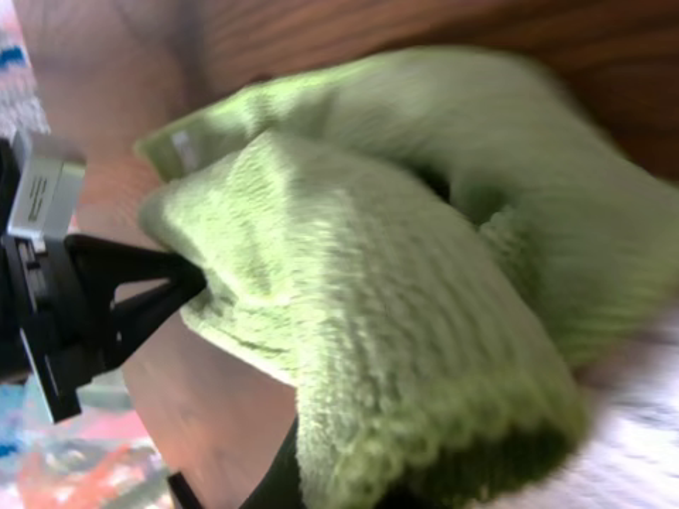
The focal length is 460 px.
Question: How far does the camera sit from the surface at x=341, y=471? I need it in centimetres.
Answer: 6.3 centimetres, roughly.

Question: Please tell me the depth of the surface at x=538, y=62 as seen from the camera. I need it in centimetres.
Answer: Roughly 9.1 centimetres.

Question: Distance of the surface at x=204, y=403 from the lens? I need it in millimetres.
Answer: Approximately 409 millimetres.

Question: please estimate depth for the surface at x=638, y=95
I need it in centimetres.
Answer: 7.9 centimetres from the camera.

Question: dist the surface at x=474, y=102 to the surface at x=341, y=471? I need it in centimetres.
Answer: I get 7.7 centimetres.

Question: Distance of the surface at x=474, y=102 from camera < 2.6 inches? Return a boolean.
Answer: False

